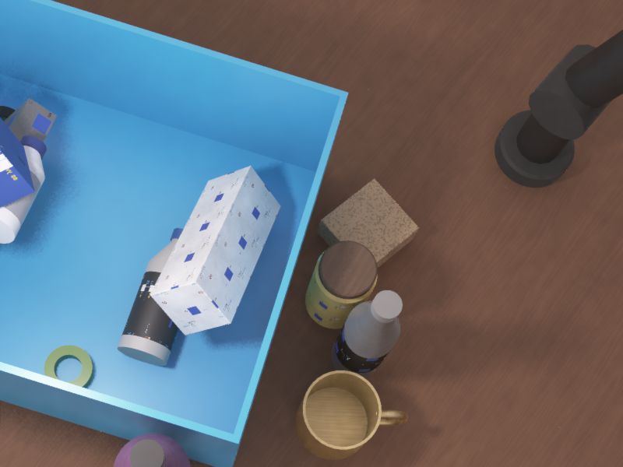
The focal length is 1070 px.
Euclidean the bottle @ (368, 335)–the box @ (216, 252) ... 0.2 m.
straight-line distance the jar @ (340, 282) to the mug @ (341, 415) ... 0.2 m.
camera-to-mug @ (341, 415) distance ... 1.3 m.
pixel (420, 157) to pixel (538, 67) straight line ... 0.2 m.
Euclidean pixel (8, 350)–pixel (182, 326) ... 0.2 m.
